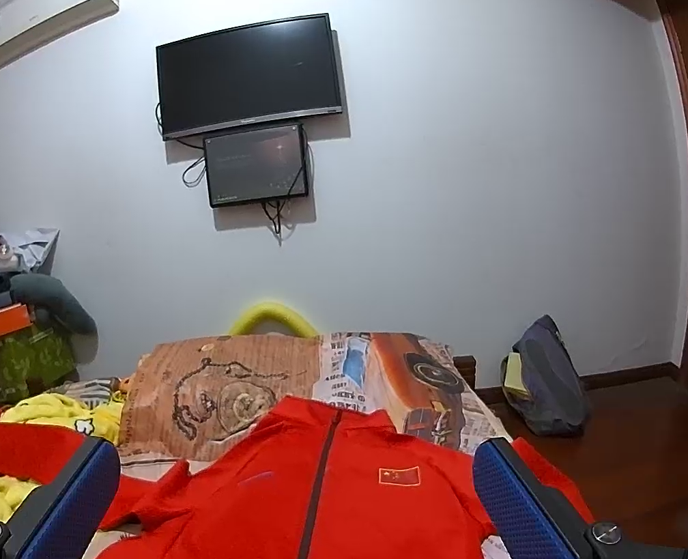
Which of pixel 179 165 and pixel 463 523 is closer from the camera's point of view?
pixel 463 523

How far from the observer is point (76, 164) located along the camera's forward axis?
5.215 feet

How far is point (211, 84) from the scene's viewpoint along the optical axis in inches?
57.91

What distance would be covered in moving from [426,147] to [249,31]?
83.8 centimetres

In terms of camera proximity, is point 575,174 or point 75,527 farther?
point 575,174

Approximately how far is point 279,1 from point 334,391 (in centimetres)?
156.7

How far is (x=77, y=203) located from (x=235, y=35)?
3.347 feet

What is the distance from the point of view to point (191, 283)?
5.559 feet

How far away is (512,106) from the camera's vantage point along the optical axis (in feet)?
5.12

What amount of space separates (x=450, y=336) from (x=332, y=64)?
3.909 ft

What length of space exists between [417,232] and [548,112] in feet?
2.66

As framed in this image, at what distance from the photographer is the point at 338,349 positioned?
3.224 feet

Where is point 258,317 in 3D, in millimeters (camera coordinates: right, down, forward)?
(-350, 155, 1694)

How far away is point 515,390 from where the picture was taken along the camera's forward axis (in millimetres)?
1532

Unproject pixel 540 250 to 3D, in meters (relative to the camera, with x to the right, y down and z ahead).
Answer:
(0.847, -0.141, 1.666)

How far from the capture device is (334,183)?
162.3 cm

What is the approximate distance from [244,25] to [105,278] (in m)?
1.26

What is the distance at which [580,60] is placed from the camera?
1509 millimetres

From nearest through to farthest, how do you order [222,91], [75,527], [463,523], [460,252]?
[75,527]
[463,523]
[222,91]
[460,252]

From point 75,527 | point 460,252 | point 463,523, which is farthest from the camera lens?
point 460,252

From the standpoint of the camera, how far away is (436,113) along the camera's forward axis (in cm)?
157.0

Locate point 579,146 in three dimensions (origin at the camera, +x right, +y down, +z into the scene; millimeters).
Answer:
(1044, -603, 1584)

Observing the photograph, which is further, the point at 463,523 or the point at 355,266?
the point at 355,266
